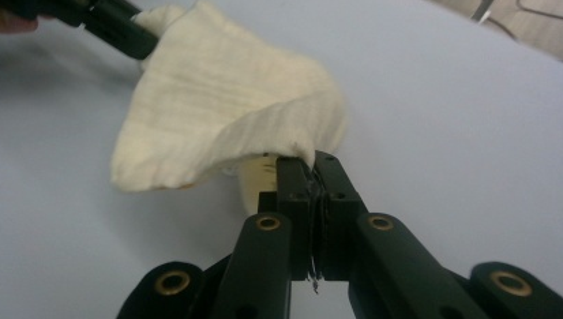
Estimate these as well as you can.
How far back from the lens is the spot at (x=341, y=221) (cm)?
about 7.9 centimeters

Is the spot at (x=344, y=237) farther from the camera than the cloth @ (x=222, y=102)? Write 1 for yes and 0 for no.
0

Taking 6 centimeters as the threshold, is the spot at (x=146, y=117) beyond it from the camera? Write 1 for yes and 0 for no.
1

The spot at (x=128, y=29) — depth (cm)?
about 18.0 centimeters

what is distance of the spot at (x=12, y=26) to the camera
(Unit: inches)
about 7.5 inches

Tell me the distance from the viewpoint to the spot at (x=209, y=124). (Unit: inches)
about 5.8 inches

